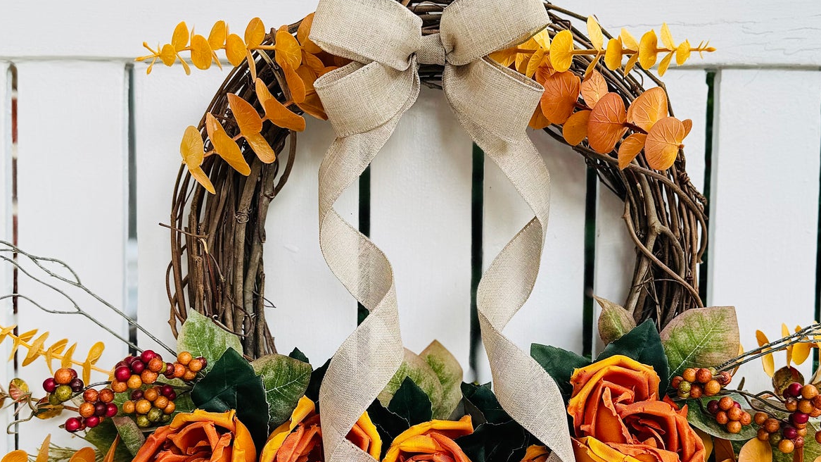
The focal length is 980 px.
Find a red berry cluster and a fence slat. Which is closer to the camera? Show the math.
Red berry cluster: pixel (150, 385), depth ~ 69.3 cm
Fence slat: pixel (88, 251), depth ~ 77.5 cm
Comparison: 69.3 < 77.5
Closer: red berry cluster
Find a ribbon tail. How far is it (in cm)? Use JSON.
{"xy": [516, 288], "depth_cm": 70.4}
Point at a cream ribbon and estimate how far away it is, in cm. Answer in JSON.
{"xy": [370, 272], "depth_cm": 69.9}
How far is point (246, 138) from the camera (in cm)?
70.5
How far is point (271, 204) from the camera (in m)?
0.776
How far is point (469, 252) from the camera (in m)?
0.778
